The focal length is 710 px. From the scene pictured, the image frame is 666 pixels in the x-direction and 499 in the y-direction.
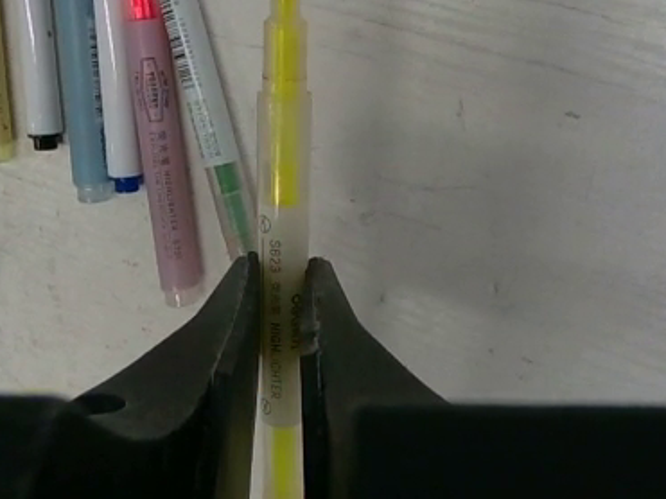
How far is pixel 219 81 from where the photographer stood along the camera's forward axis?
189mm

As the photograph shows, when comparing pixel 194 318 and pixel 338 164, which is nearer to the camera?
pixel 194 318

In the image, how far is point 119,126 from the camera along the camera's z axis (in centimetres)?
19.2

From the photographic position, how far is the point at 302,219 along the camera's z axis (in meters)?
0.145

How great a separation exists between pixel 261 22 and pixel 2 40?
82mm

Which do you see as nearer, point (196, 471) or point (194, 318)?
point (196, 471)

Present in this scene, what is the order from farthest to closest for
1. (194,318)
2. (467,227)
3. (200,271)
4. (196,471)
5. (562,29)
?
(200,271) → (467,227) → (562,29) → (194,318) → (196,471)

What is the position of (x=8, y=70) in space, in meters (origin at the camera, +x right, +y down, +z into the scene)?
(-0.098, -0.054, 0.206)

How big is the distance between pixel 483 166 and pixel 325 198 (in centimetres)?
4.3

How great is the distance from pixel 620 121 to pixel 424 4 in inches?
2.12

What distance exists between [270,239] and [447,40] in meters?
0.068

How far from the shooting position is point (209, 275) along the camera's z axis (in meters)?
0.207

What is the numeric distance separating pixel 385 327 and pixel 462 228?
0.118 feet

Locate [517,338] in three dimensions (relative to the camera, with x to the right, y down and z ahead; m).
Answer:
(0.048, 0.023, 0.187)

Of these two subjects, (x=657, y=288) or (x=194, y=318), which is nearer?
(x=194, y=318)

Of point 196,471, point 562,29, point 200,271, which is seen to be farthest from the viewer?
point 200,271

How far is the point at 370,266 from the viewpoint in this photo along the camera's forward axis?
193 millimetres

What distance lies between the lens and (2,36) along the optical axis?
0.663 ft

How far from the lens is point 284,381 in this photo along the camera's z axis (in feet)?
0.505

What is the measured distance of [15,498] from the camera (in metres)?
0.036

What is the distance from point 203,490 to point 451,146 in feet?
0.396

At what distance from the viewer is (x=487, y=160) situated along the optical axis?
175mm

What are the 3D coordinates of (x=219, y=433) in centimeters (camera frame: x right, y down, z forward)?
(-1.4, 2.3, 8.9)
